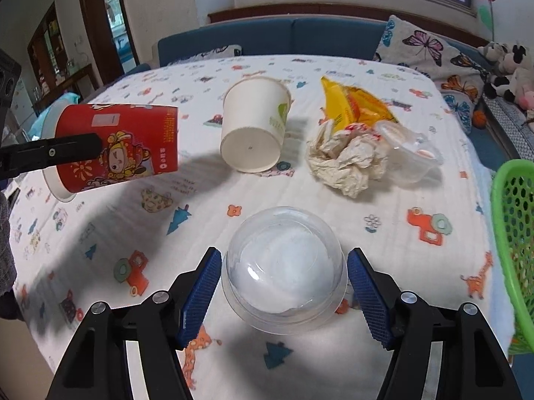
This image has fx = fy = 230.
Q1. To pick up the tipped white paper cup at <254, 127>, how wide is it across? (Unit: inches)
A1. roughly 2.2 in

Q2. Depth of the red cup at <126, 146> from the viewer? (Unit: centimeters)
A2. Approximately 13.4 cm.

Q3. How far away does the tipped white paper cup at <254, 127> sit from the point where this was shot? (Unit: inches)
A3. Somewhere near 6.8 in.

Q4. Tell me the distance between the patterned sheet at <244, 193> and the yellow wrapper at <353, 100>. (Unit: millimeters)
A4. Around 147 mm.

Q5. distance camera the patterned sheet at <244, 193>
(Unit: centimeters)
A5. Around 19.5 cm.

